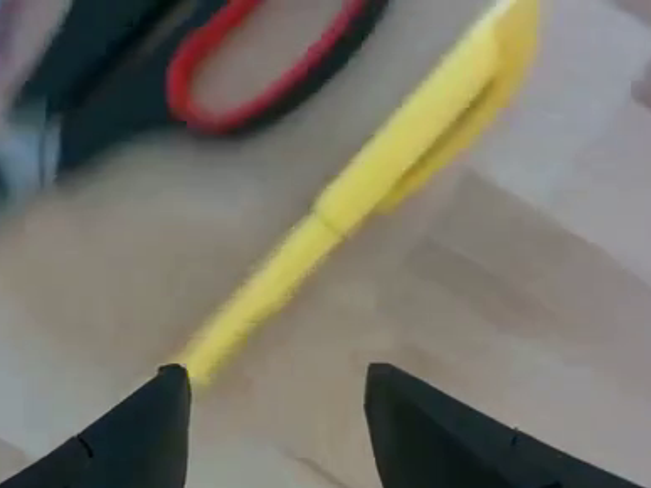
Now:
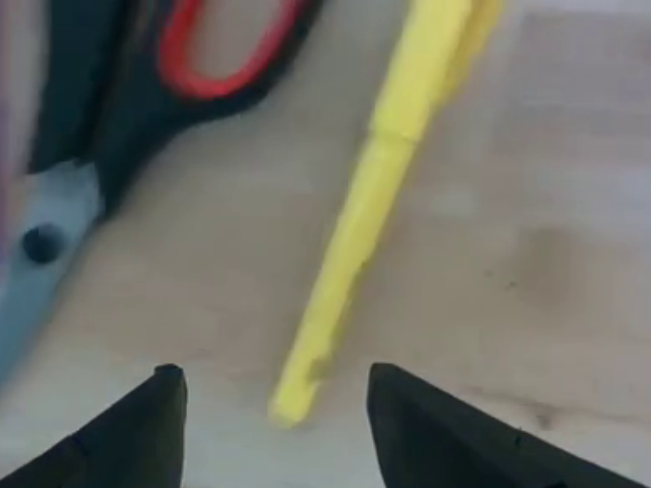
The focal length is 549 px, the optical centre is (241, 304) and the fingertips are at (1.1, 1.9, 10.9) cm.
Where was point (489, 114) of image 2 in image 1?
[408, 238]
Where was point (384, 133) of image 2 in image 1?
[321, 218]
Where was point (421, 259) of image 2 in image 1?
[307, 334]
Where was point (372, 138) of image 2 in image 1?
[311, 218]
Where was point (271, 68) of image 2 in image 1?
[254, 121]
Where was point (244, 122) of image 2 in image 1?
[212, 154]
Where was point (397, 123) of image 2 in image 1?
[335, 215]
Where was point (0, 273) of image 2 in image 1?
out of view
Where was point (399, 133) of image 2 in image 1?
[332, 224]
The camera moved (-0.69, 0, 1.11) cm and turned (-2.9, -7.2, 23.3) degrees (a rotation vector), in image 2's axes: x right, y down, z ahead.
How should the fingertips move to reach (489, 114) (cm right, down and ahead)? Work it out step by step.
Match in image 1: (408, 238)
Lens distortion: small
Corrected for the turn = (408, 238) rotated by (2.9, 7.2, -23.3) degrees = (438, 128)
Parallax in x = 438 - 489 = -51 px
Pixels from centre = 438 - 241 = 197 px
Depth = (focal length * move right - pixels from centre * move ahead) / parallax = (549 * (-0.69) - 197 * 1.11) / (-51) = (-378.81 - 218.67) / (-51) = -597.48 / (-51) = 11.7 cm
Right of the camera = (x - centre x) * depth / focal length = (489 - 241) * 11.7 / 549 = 5.3 cm
Down from the camera = (y - centre y) * depth / focal length = (114 - 304) * 11.7 / 549 = -4.0 cm
From the fingertips = (right, down, depth) - fingertips = (5.3, -4.0, 11.7) - (1.1, 1.9, 10.9) = (4.2, -5.9, 0.8) cm
Would the fingertips close on that exact spot? no
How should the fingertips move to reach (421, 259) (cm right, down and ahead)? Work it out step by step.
Match in image 1: (307, 334)
Lens distortion: small
Corrected for the turn = (307, 334) rotated by (2.9, 7.2, -23.3) degrees = (378, 264)
Parallax in x = 378 - 421 = -43 px
Pixels from centre = 378 - 241 = 137 px
Depth = (focal length * move right - pixels from centre * move ahead) / parallax = (549 * (-0.69) - 137 * 1.11) / (-43) = (-378.81 - 152.07) / (-43) = -530.88 / (-43) = 12.3 cm
Right of the camera = (x - centre x) * depth / focal length = (421 - 241) * 12.3 / 549 = 4.0 cm
Down from the camera = (y - centre y) * depth / focal length = (259 - 304) * 12.3 / 549 = -1.0 cm
From the fingertips = (right, down, depth) - fingertips = (4.0, -1.0, 12.3) - (1.1, 1.9, 10.9) = (2.9, -2.9, 1.4) cm
Would the fingertips close on that exact spot? no
